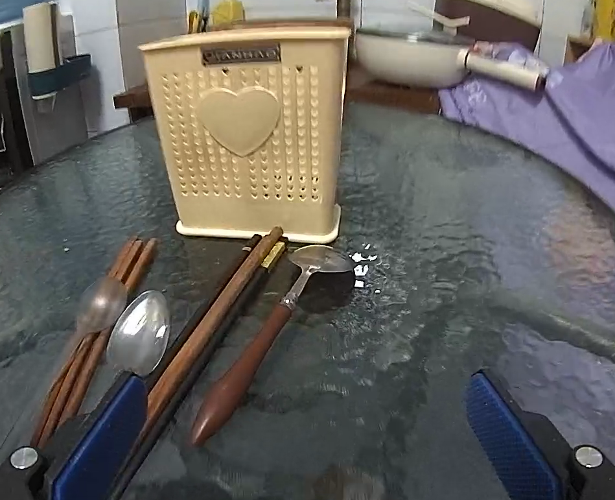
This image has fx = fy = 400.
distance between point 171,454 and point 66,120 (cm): 107
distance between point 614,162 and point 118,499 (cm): 81
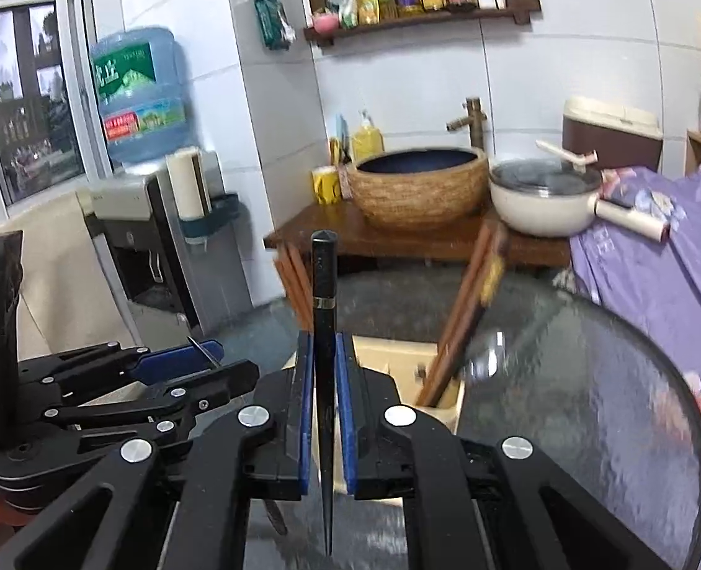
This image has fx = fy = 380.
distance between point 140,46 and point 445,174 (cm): 85
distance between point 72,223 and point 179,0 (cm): 77
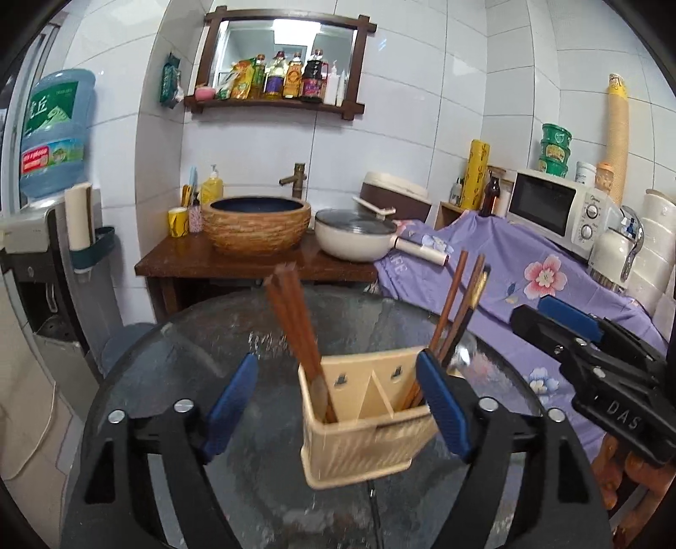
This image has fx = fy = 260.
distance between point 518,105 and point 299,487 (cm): 154
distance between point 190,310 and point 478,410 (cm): 57
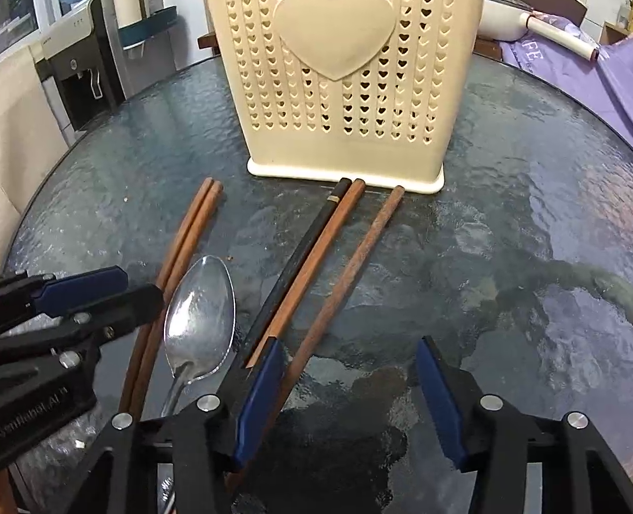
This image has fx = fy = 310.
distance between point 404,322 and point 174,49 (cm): 109
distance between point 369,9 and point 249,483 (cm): 21
